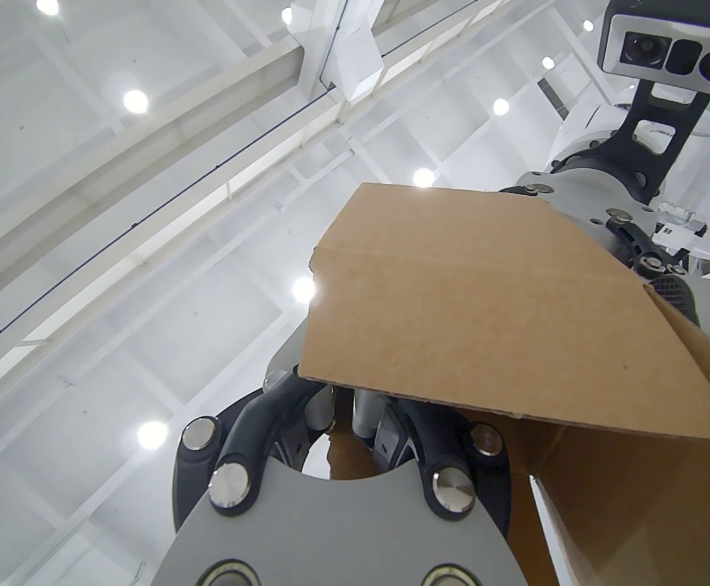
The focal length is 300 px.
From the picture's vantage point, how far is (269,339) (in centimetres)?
355.0

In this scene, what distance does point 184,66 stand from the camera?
113.83 inches

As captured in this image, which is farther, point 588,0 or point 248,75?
point 588,0

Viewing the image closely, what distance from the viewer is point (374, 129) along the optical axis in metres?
3.61

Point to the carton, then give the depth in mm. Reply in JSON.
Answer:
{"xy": [491, 310], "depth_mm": 68}

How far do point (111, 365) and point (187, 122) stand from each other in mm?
3012

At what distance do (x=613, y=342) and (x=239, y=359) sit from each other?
3.81m

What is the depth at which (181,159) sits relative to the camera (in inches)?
123.21

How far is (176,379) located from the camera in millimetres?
3508

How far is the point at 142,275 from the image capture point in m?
3.23

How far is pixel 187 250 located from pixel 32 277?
61.24 inches

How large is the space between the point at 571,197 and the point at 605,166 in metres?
0.05

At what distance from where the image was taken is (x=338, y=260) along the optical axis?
7.6 cm

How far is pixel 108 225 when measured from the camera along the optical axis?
9.944 ft

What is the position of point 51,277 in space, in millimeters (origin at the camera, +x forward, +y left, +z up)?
(3004, 3182, 152)

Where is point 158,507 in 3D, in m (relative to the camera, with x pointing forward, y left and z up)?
(3.709, 2.446, -2.665)
